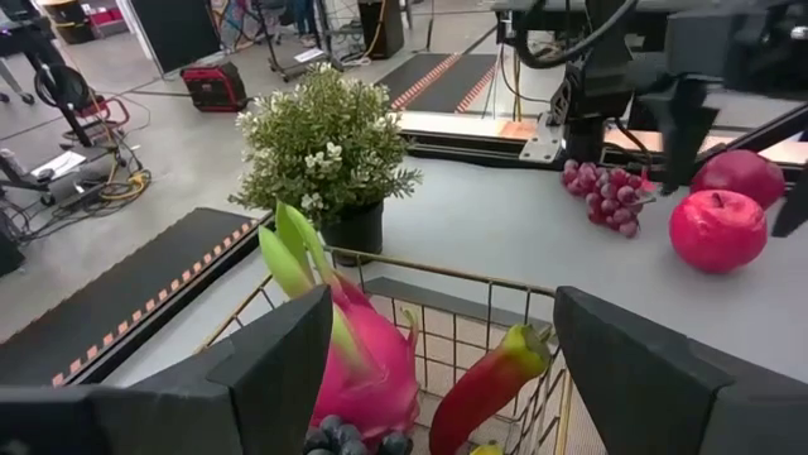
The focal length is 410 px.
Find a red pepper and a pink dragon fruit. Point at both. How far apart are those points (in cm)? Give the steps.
Red pepper: pixel (486, 384), depth ≈ 26.4 cm
Pink dragon fruit: pixel (360, 368), depth ≈ 26.3 cm
Offset across the image ≈ 8.2 cm
Depth offset = 26.4 - 26.3 = 0.1 cm
Straight-line distance = √(offset across the image² + depth offset²) = √(8.2² + 0.1²) = 8.2 cm
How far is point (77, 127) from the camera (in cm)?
283.0
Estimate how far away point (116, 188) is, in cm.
264.4
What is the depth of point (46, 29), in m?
2.563
